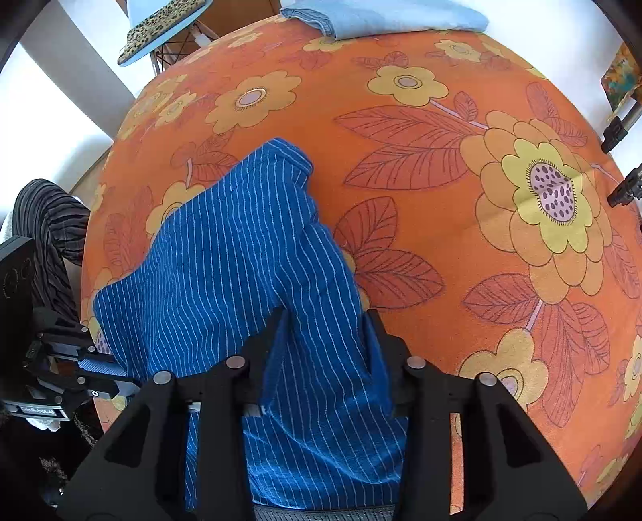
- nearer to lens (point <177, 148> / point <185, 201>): point <185, 201>
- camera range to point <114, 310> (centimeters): 13.9
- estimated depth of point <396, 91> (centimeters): 17.7
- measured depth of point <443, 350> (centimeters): 11.4
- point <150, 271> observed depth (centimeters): 14.3
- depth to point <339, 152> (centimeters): 16.4
